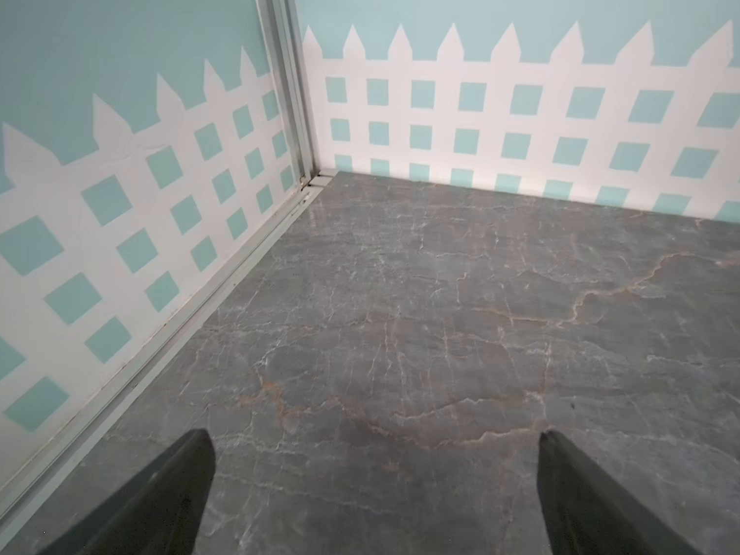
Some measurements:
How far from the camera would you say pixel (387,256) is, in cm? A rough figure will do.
33
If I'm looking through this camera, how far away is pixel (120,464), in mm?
209
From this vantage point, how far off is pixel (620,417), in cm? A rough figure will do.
21
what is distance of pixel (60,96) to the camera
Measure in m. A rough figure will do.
0.23
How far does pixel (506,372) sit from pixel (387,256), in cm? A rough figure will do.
15
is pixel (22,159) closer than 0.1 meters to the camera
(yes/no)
No.
